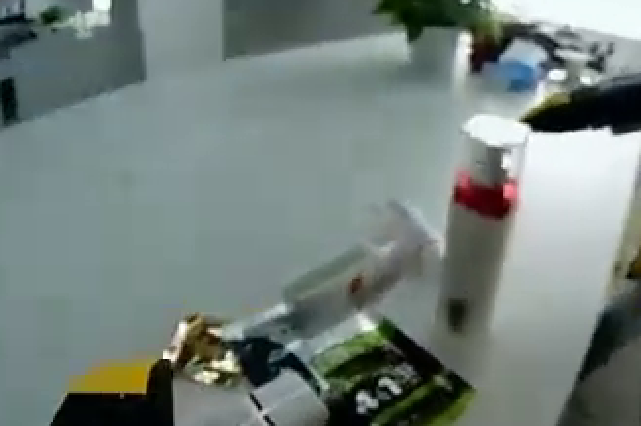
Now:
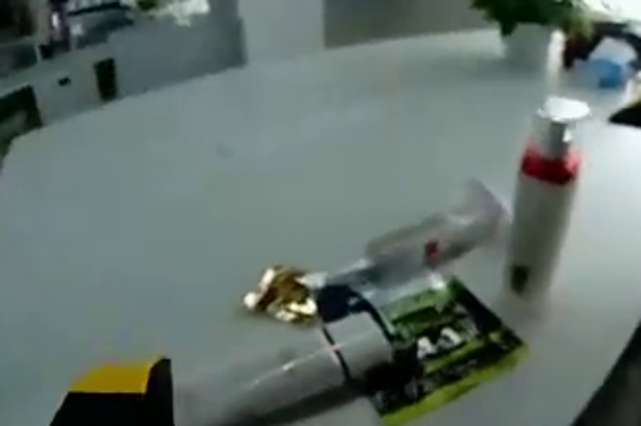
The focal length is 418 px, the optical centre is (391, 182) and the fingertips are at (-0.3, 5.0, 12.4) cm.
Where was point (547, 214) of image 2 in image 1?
[484, 246]
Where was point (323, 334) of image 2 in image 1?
[250, 401]
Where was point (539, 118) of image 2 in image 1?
[473, 143]
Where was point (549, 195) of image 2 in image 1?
[485, 228]
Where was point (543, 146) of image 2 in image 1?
[480, 174]
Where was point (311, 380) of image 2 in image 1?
out of view
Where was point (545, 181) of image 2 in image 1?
[480, 213]
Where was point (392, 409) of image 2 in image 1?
out of view
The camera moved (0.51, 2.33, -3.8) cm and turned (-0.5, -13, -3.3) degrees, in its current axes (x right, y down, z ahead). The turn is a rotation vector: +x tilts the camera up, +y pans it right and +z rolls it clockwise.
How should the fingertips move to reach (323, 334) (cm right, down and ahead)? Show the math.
Same point in image 1: (250, 401)
Lens distortion: too large to triangulate
Estimated depth ≈ 26.3 cm
Right of the camera ≈ -4.5 cm
Down from the camera ≈ 10.2 cm
Offset = (right, down, depth) - fingertips = (-4.5, 10.2, 26.3) - (-0.3, 5.0, 12.4) = (-4.2, 5.2, 13.9) cm
Between the fingers? no
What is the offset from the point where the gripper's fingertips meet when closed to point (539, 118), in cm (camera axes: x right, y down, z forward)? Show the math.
Same point in image 1: (473, 143)
Lens distortion: too large to triangulate
Estimated depth ≈ 26.3 cm
Right of the camera ≈ 9.9 cm
Down from the camera ≈ -4.2 cm
Offset = (right, down, depth) - fingertips = (9.9, -4.2, 26.3) - (-0.3, 5.0, 12.4) = (10.2, -9.2, 13.9) cm
Between the fingers? no
